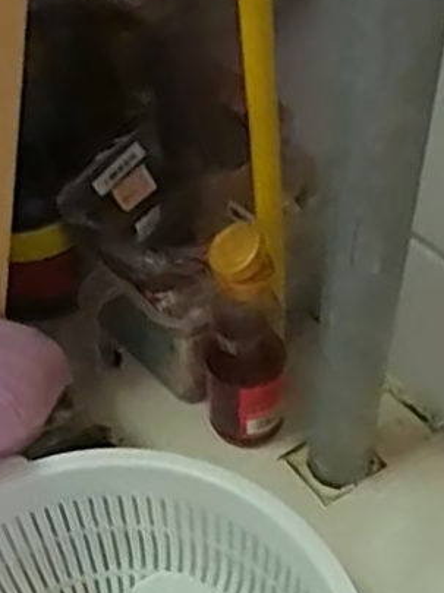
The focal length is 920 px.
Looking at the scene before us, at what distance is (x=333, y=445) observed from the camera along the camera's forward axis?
600 millimetres

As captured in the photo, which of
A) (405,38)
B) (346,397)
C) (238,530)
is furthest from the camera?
(346,397)

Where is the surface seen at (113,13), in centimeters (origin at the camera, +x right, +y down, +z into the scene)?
(-7.0, -17.8, 60.9)

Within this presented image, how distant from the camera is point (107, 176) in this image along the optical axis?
2.056ft

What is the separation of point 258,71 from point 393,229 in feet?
0.371

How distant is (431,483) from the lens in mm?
622

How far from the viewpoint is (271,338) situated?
56.9 cm

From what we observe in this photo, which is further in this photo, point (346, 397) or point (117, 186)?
point (117, 186)

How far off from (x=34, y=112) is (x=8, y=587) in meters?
0.359

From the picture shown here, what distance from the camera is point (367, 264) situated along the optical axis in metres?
0.474

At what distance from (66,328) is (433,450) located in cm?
29.2

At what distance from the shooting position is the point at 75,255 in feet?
2.320

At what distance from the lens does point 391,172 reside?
0.440 meters

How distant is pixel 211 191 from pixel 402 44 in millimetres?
275

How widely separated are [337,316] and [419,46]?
15.5 centimetres

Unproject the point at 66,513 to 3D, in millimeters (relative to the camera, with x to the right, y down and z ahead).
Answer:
(-91, 127, 528)

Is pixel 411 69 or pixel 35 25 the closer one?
pixel 411 69

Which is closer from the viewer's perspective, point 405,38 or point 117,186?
point 405,38

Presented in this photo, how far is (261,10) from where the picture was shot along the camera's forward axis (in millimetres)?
478

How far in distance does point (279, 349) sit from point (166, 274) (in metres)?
0.093

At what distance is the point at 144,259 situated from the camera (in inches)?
24.02

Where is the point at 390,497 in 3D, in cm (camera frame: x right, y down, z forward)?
(11.4, 13.6, 61.8)

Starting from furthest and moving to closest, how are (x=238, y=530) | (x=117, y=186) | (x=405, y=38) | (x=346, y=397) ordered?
(x=117, y=186)
(x=346, y=397)
(x=238, y=530)
(x=405, y=38)
